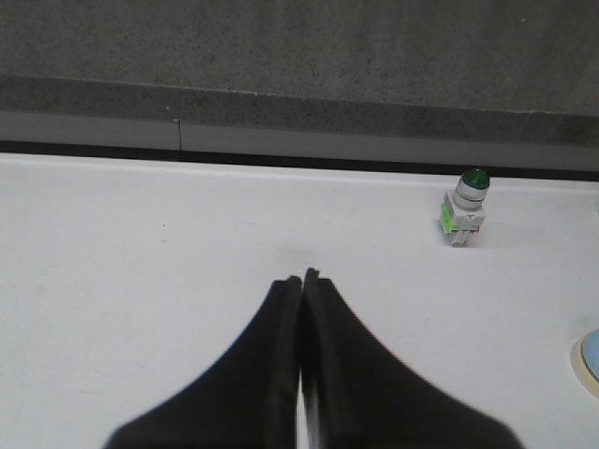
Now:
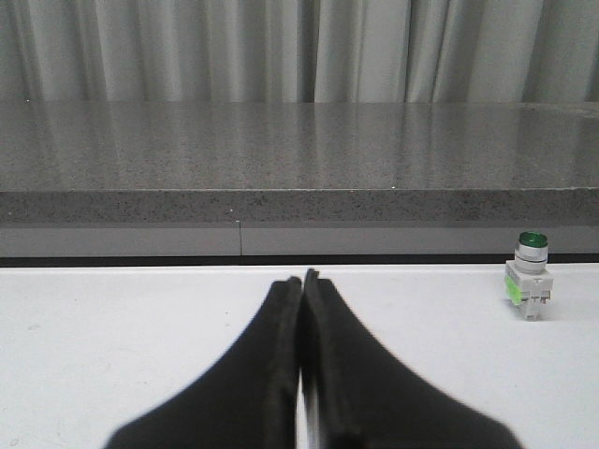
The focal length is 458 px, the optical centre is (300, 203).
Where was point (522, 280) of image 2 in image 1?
[457, 215]
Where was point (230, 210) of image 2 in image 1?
[166, 108]
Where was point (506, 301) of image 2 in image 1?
[437, 222]
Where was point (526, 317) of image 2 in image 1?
[453, 244]
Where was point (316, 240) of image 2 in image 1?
[262, 142]
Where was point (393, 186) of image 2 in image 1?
[349, 95]
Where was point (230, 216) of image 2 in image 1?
[167, 114]
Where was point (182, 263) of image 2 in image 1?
[115, 154]
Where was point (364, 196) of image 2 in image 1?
[316, 105]
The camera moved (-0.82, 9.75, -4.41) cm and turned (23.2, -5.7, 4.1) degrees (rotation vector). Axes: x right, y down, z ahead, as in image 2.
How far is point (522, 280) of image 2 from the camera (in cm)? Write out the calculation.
Match in image 1: (457, 215)
Lens distortion: small
Without the rotation = (457, 215) rotated by (-23.2, 5.7, -4.1) degrees = (537, 403)
Shift in y = 403 - 280 = 123 px
Pixels from centre = 403 - 203 = 200 px
Depth = (focal length × move down - pixels from centre × move ahead) / shift = (458 × 9.75 - 200 × (-4.41)) / 123 = (4465.5 - (-882)) / 123 = 5347.5 / 123 = 43.5 cm
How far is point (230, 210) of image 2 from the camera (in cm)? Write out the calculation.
Match in image 1: (166, 108)
Lens distortion: small
Without the rotation = (166, 108) rotated by (-23.2, 5.7, -4.1) degrees = (215, 304)
Shift in y = 304 - 210 = 94 px
Pixels from centre = 304 - 203 = 101 px
Depth = (focal length × move down - pixels from centre × move ahead) / shift = (458 × 9.75 - 101 × (-4.41)) / 94 = (4465.5 - (-445.41)) / 94 = 4910.91 / 94 = 52.2 cm
